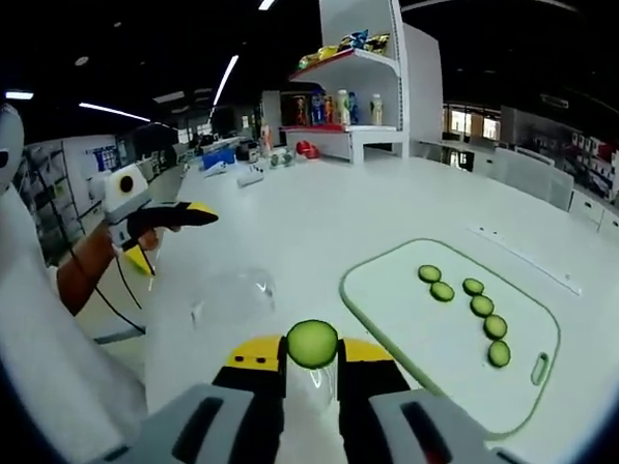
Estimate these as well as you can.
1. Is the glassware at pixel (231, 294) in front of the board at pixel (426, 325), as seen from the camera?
No
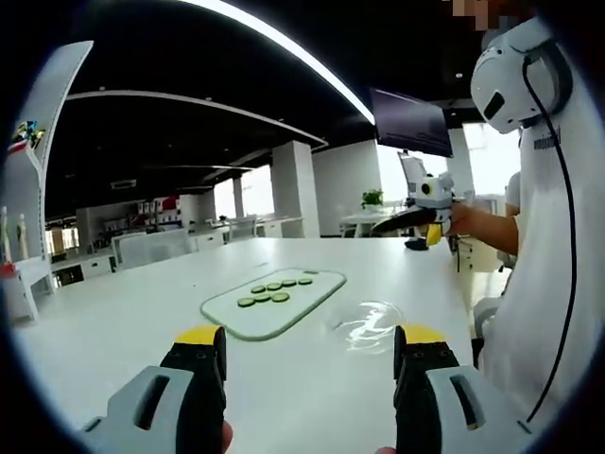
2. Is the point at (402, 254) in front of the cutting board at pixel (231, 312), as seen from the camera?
No
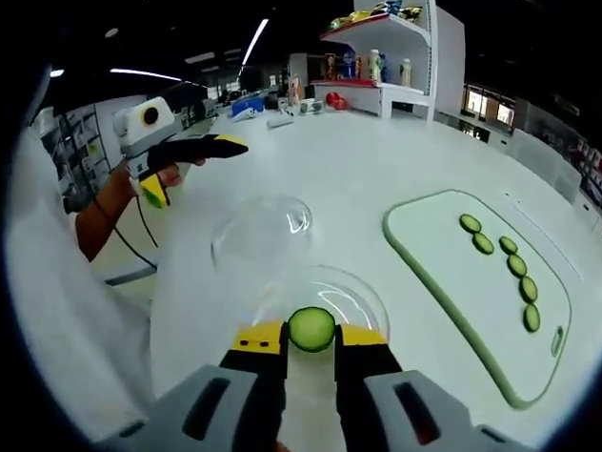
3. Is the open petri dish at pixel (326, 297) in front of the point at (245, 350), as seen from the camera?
No
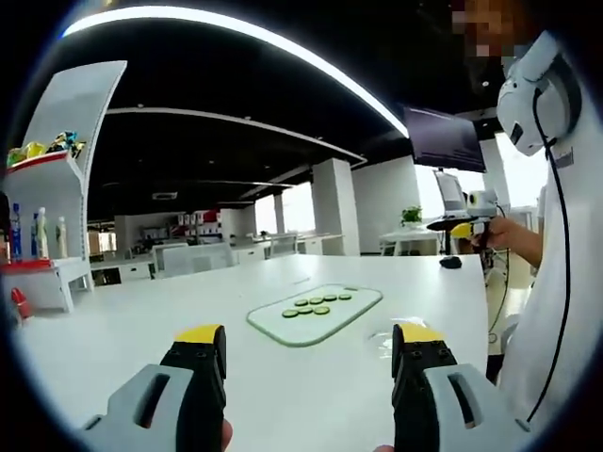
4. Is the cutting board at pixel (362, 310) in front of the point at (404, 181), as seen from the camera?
Yes
